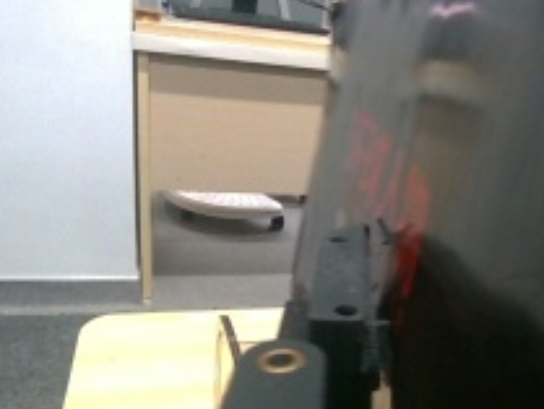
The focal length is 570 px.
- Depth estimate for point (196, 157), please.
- 1.53 m
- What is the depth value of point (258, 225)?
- 2.15 m
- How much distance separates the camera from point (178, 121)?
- 1.48 m
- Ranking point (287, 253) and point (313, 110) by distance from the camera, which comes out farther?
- Point (287, 253)
